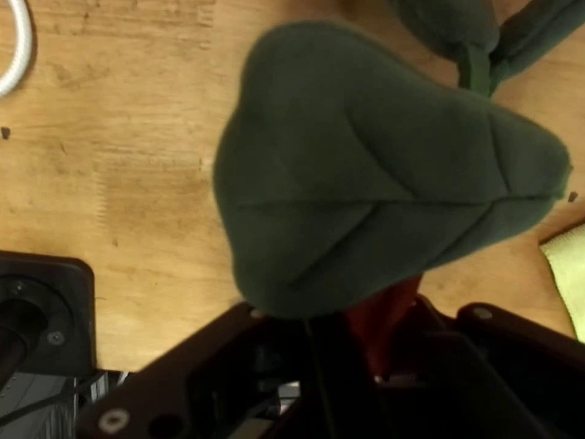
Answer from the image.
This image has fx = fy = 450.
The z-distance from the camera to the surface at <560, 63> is 22.3 cm.
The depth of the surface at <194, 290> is 26.2 cm.
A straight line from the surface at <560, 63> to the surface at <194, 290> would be 22.1 cm long.
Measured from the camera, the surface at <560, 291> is 26.8 cm away.
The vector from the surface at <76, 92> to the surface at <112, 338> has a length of 14.9 cm.
